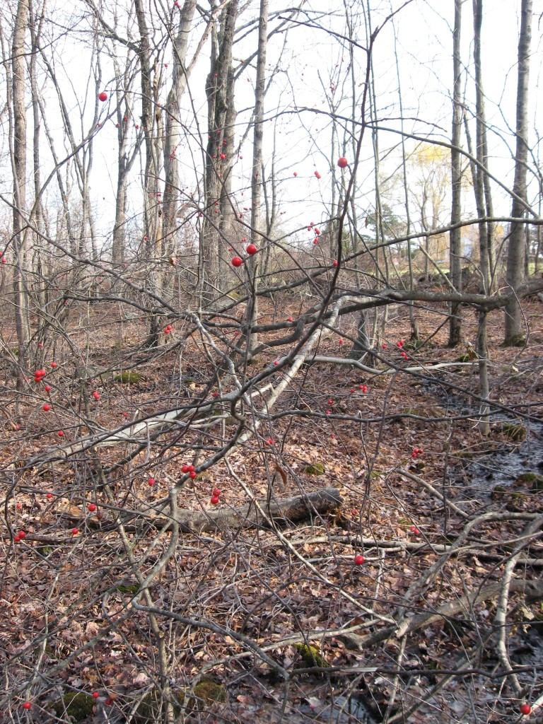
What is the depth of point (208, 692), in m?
3.020
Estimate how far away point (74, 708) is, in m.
3.012
